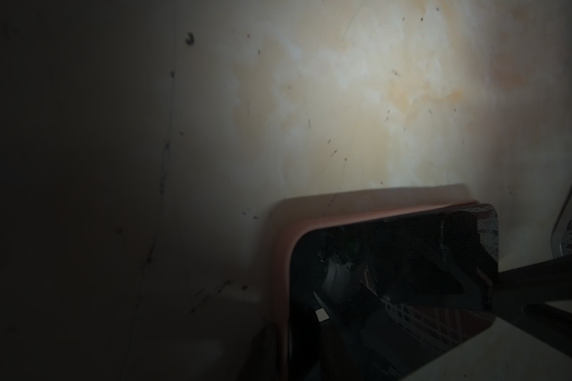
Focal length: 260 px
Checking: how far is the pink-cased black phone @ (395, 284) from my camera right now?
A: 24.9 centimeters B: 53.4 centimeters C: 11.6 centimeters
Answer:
C
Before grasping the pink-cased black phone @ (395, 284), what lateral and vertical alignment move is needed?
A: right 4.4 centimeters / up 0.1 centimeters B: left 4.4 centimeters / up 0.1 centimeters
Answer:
A
